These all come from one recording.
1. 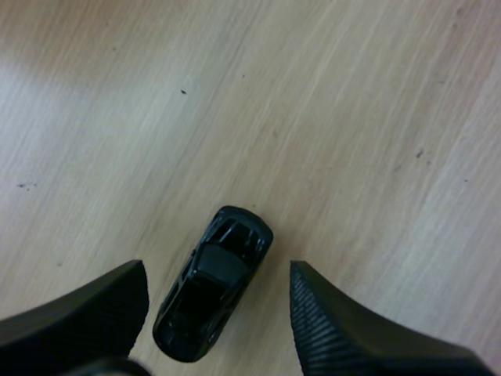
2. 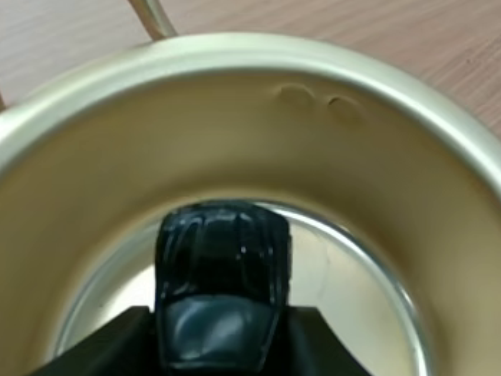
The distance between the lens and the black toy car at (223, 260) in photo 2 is 10.8 cm.
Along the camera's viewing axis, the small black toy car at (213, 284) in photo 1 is 12.4 cm out.
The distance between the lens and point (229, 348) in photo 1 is 14.2 cm.
